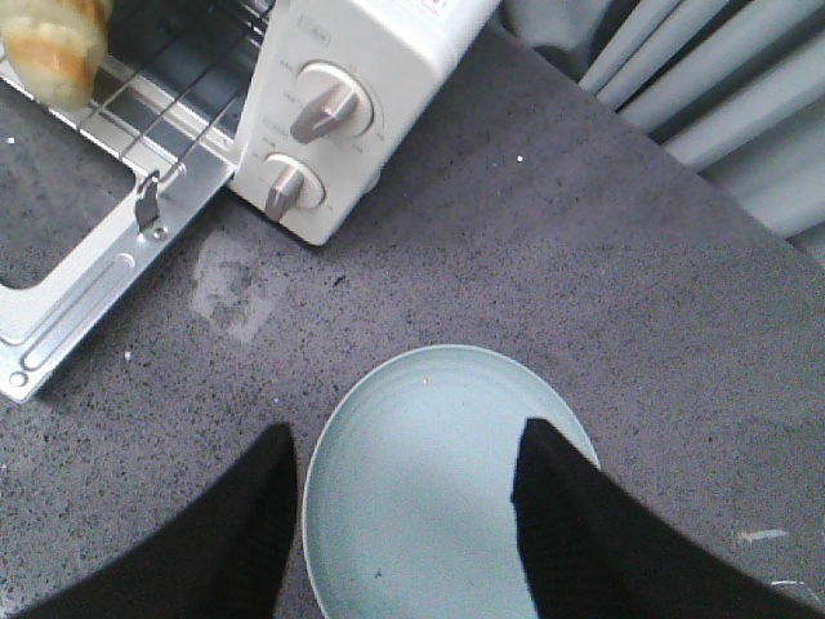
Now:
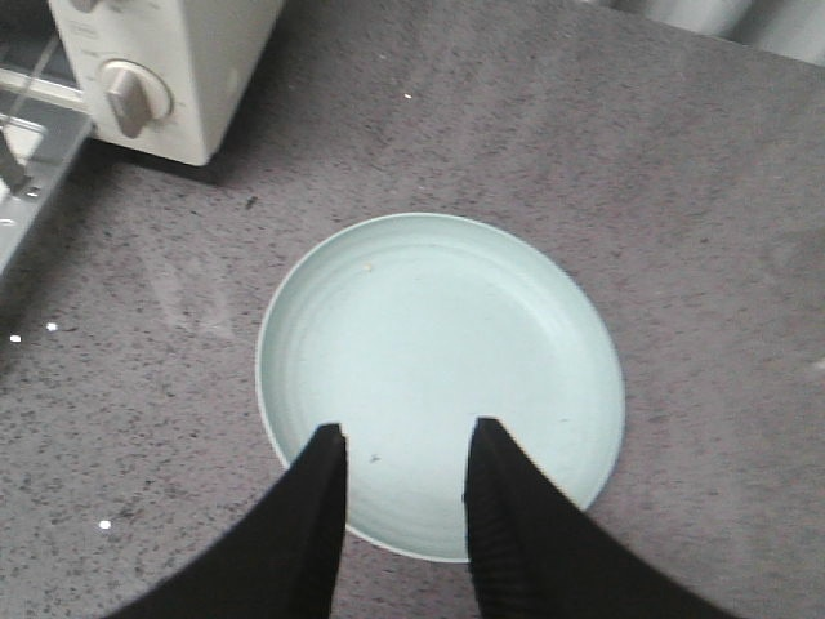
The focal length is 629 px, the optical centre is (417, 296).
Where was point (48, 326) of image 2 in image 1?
[124, 355]
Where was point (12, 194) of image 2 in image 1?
[139, 230]
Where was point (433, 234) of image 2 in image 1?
[492, 371]
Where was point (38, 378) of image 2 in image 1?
[101, 406]
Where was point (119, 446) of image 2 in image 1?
[160, 497]
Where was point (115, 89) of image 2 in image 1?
[281, 187]
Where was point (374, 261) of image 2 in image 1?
[432, 379]
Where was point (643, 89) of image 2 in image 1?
[706, 272]
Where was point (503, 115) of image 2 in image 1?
[581, 258]
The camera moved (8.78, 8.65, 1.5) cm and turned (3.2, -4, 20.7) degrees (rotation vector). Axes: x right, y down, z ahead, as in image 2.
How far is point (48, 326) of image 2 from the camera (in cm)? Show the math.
Match in image 1: (124, 355)
Lens distortion: small
With the camera's turn undone = (124, 355) rotated by (-3.2, 4, -20.7) degrees = (217, 478)
Parallax in x = 217 - 48 = 169 px
Pixels from centre = 217 - 417 = -200 px
Depth = (focal length × move right - pixels from centre × move ahead) / parallax = (629 × 8.78 - (-200) × 1.5) / 169 = (5522.62 - (-300)) / 169 = 5822.62 / 169 = 34.5 cm
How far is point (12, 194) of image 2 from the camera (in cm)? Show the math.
Match in image 1: (139, 230)
Lens distortion: small
With the camera's turn undone = (139, 230) rotated by (-3.2, 4, -20.7) degrees = (190, 358)
Parallax in x = 190 - 12 = 178 px
Pixels from centre = 190 - 417 = -227 px
Depth = (focal length × move right - pixels from centre × move ahead) / parallax = (629 × 8.78 - (-227) × 1.5) / 178 = (5522.62 - (-340.5)) / 178 = 5863.12 / 178 = 32.9 cm
